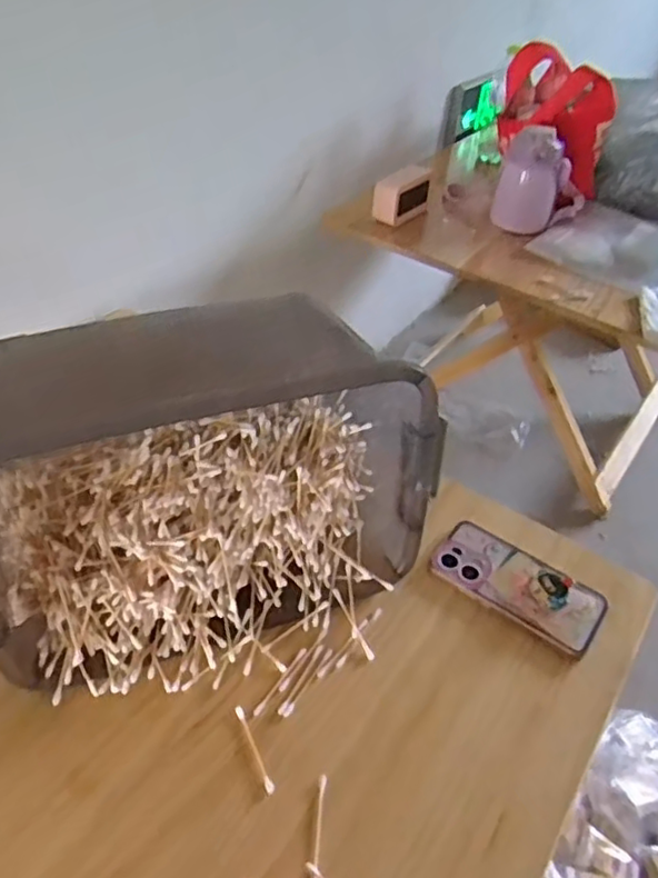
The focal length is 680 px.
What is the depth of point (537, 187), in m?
1.222
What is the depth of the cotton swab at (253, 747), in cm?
54.0
